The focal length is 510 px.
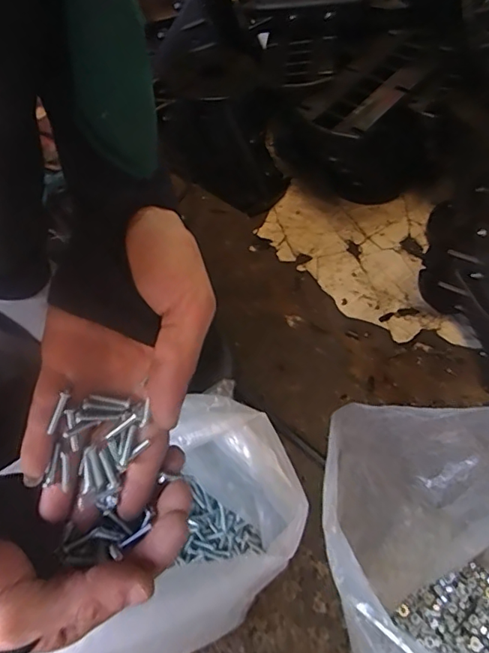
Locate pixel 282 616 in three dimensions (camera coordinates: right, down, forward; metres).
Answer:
(0.030, 0.223, 0.445)

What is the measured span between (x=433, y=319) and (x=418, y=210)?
0.177 metres

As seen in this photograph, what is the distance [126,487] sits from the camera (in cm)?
28.1

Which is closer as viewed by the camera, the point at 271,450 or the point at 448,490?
the point at 448,490

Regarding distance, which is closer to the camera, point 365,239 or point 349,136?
point 349,136

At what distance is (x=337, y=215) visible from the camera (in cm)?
66.6

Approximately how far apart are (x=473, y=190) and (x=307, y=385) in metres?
0.317

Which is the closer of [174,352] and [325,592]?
[174,352]

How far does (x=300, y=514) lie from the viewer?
0.345m

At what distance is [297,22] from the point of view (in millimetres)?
598

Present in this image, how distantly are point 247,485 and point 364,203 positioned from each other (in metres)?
0.420

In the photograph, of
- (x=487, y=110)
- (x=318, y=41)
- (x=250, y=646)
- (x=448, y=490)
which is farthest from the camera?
(x=318, y=41)

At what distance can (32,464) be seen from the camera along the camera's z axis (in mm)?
267

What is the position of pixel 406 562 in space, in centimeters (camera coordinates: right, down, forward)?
(10.7, 15.1, 36.6)

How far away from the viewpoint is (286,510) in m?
0.388

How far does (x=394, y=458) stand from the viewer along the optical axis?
1.101 ft

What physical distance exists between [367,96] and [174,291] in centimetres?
42.3

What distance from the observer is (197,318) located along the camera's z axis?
25.6cm

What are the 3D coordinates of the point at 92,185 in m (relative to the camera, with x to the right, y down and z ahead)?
(-0.088, -0.082, 0.283)

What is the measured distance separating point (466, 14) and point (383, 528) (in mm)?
500

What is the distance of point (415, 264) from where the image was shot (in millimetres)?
622

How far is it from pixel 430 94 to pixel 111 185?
43.7 centimetres

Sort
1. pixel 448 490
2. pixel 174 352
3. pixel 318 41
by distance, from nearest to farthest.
pixel 174 352
pixel 448 490
pixel 318 41
